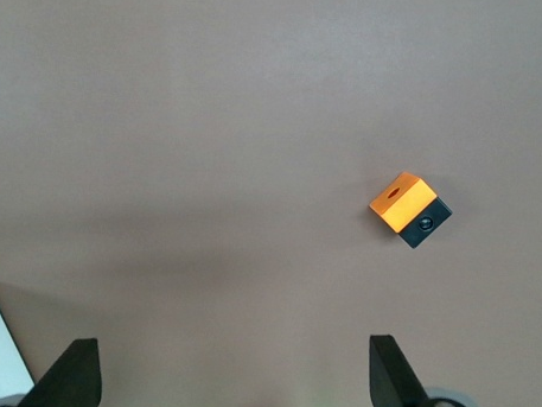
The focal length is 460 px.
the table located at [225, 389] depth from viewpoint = 727 millimetres
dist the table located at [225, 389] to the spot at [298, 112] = 440 millimetres
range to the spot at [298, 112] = 647 millimetres
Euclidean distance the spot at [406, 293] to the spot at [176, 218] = 361 millimetres
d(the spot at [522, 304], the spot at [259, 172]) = 446 millimetres
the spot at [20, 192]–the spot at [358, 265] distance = 509 millimetres
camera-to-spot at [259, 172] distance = 663 millimetres
